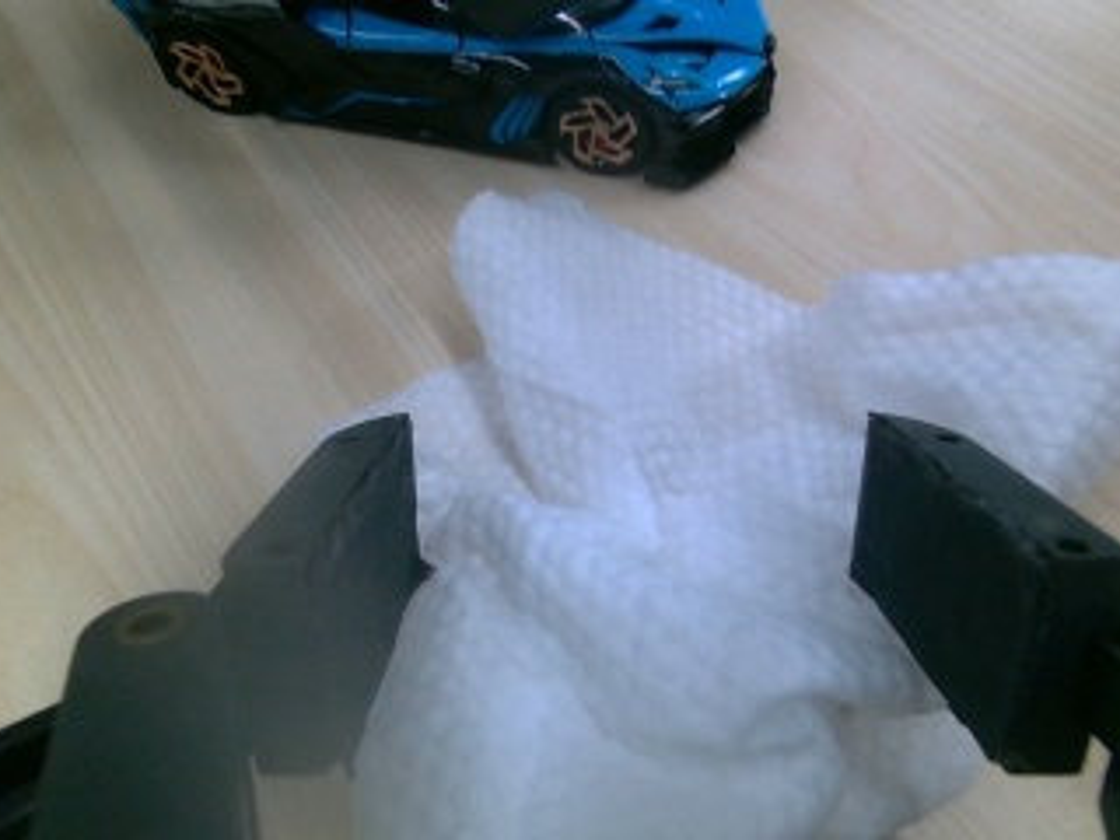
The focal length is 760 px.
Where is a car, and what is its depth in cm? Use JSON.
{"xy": [463, 54], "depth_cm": 15.2}
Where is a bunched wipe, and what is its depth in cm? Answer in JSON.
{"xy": [743, 351], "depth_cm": 12.8}
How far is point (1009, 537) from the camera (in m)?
0.067
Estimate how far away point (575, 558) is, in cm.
8.9
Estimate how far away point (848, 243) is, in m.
0.155
